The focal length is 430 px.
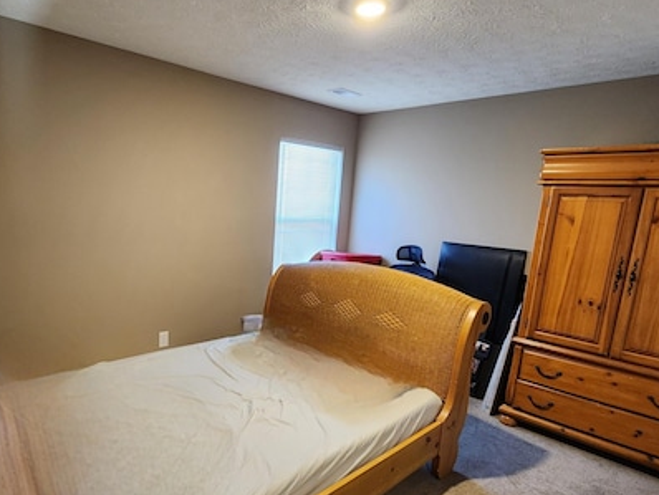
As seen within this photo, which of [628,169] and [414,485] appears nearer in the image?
[414,485]

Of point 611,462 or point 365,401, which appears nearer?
point 365,401

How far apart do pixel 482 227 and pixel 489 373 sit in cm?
121

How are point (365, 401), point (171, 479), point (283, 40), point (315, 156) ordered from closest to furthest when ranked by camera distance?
point (171, 479)
point (365, 401)
point (283, 40)
point (315, 156)

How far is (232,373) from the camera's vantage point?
6.97 feet

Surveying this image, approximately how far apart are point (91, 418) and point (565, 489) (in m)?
2.40

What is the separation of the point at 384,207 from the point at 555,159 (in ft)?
5.67

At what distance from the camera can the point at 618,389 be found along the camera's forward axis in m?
2.71

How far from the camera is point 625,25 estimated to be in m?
2.37

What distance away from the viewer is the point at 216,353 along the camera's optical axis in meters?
2.37

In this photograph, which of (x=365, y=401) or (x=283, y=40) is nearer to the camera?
(x=365, y=401)

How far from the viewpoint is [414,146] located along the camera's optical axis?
427cm

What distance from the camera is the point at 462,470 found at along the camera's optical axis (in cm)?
243

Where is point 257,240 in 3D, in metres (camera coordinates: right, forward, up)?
(-0.67, 3.77, 0.04)

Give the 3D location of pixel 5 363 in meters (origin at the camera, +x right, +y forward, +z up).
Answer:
(-1.83, 2.13, -0.65)

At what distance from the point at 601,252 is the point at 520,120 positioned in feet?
4.46

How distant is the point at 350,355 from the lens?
2467 mm

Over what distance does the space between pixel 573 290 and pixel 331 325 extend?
1.52 meters

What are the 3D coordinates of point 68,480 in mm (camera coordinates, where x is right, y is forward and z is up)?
(-787, 1132, -704)

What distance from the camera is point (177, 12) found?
2.15m

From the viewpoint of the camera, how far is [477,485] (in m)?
2.30

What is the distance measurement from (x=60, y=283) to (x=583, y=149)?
328cm

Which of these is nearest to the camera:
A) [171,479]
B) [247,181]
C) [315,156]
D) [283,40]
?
[171,479]
